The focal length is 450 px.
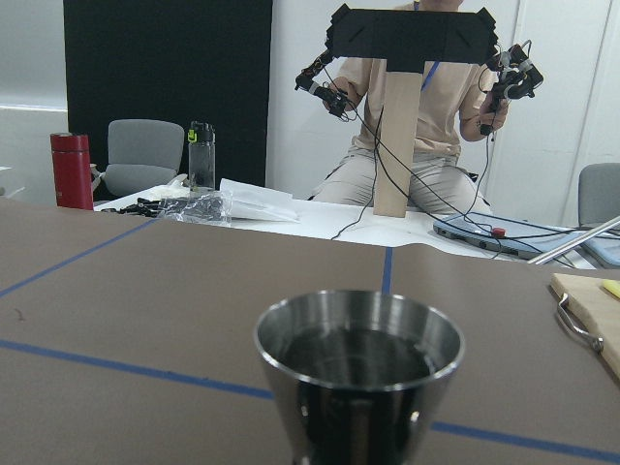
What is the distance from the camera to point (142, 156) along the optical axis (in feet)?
8.09

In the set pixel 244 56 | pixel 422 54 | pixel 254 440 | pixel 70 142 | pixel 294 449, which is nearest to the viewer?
pixel 294 449

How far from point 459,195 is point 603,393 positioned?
1.20 meters

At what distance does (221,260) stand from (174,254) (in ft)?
0.22

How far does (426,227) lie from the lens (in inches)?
48.23

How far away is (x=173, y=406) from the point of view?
0.33 metres

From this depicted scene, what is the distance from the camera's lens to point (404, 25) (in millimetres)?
1164

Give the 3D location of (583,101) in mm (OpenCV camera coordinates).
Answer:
(1414, -693, 2322)

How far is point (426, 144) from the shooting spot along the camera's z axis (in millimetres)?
1663

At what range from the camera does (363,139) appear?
1761 millimetres

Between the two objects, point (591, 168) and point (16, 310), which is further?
point (591, 168)

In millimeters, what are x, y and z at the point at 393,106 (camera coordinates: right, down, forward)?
(227, -352, 1226)

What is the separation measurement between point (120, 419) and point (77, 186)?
0.66 meters

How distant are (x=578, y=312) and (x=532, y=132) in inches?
86.71

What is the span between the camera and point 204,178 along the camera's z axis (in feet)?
3.99

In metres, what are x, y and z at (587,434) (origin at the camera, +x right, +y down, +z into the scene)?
(0.203, 0.146, 0.328)

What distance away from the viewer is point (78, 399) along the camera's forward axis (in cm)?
33.2

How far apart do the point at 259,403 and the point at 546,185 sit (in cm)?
255.0

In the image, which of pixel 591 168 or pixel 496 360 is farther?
pixel 591 168

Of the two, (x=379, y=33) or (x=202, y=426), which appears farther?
(x=379, y=33)

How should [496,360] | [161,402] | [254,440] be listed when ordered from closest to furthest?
[254,440]
[161,402]
[496,360]

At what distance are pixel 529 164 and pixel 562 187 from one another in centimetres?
22.1

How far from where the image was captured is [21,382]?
0.35 m
